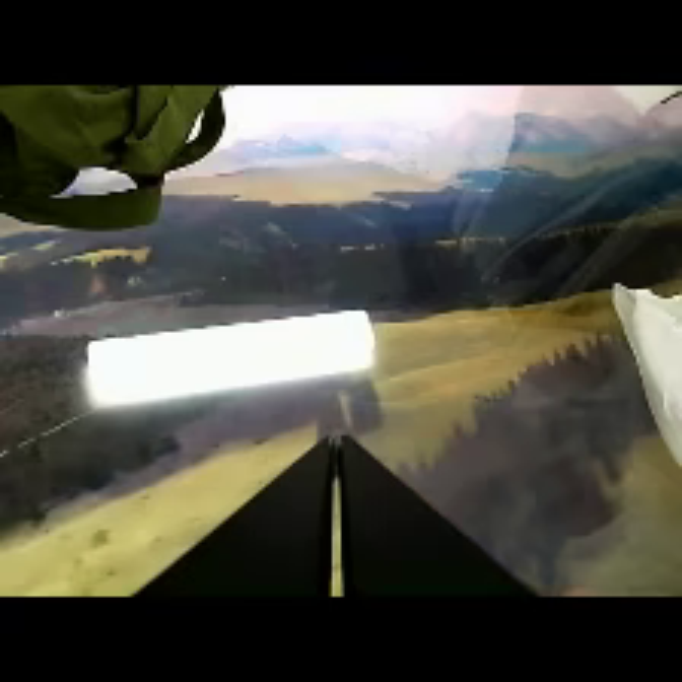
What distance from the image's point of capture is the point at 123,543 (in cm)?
51.6

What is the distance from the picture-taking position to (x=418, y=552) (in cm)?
12.3

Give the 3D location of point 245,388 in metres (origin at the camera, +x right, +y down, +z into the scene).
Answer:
(-0.060, 0.029, 0.595)

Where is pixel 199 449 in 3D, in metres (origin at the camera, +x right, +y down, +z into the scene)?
(-0.091, 0.074, 0.562)

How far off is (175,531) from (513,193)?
1.670 ft

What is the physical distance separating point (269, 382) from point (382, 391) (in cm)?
9.9

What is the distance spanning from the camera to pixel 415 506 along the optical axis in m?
0.138

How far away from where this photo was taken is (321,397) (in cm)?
61.1

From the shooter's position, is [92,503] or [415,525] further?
[92,503]

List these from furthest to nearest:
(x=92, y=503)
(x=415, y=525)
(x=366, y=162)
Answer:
(x=366, y=162)
(x=92, y=503)
(x=415, y=525)

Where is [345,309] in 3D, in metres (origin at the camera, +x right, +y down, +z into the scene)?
(0.025, -0.040, 0.660)

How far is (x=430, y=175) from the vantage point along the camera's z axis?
76.3 cm

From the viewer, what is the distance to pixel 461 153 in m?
0.789

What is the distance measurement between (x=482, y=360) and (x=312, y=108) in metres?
0.307

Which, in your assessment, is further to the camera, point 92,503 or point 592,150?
point 592,150

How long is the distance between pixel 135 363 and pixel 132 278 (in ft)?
0.256

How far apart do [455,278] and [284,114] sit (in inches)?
9.21

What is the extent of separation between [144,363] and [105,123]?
18.3 cm

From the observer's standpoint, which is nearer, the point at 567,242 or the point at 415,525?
the point at 415,525

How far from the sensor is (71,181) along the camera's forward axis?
606 mm

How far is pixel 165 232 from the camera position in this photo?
0.634 meters

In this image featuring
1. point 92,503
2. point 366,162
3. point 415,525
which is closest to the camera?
point 415,525

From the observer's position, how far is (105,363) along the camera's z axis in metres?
0.570
